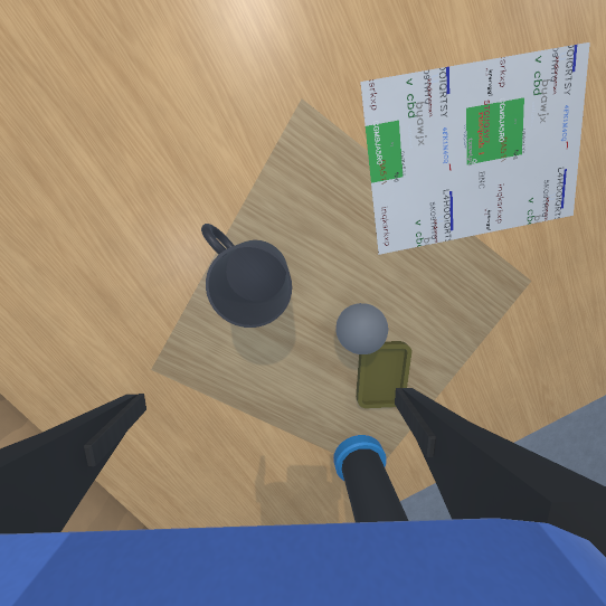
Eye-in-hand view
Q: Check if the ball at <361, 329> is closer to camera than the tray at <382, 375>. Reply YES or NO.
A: YES
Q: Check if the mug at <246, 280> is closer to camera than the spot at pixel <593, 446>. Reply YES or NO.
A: YES
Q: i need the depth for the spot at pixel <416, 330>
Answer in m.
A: 0.424 meters
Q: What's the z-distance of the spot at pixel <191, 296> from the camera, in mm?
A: 378 millimeters
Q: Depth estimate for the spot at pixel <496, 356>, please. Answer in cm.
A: 45.1 centimeters
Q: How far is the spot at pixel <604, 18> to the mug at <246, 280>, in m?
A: 0.554 meters
